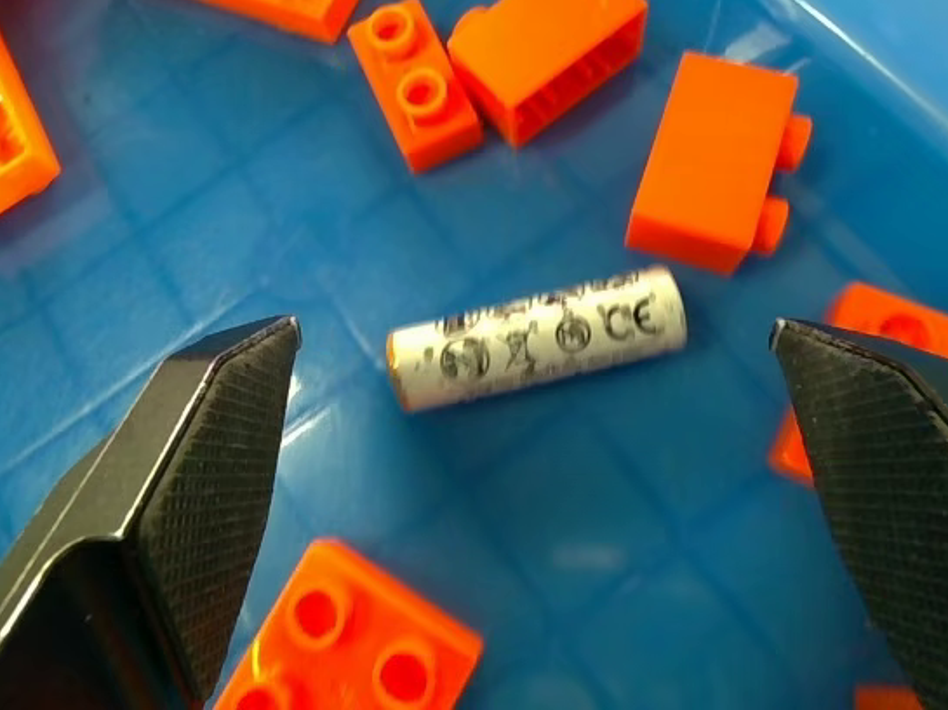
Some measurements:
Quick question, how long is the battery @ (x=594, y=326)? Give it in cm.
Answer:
4.5 cm, roughly.
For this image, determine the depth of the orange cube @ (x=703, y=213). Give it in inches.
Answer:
Approximately 4.2 in.
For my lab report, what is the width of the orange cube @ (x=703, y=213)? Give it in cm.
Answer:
It measures about 1.8 cm.
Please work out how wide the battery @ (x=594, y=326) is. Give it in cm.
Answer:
Probably around 1.3 cm.
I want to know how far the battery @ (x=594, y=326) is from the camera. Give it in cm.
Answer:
About 10.4 cm from the camera.
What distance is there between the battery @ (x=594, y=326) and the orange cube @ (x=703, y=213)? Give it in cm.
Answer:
Roughly 2.5 cm in a straight line.
